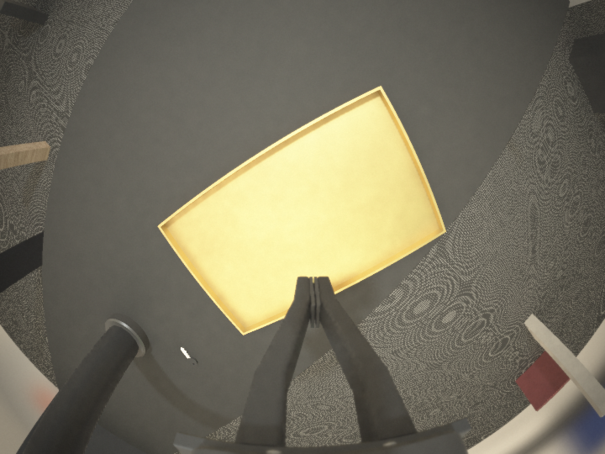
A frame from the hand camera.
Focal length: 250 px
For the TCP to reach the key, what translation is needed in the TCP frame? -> left by 19.4cm; down by 22.7cm; forward by 11.0cm
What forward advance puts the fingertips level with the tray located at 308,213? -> about 11.4cm
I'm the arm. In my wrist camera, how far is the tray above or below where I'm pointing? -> up by 1.9cm
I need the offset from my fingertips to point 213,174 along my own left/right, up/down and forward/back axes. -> left by 10.3cm; up by 6.3cm; forward by 12.1cm
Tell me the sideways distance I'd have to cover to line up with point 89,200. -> left by 31.4cm
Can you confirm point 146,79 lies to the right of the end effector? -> no
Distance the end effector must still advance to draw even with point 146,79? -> about 12.6cm
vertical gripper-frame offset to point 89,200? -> up by 4.2cm
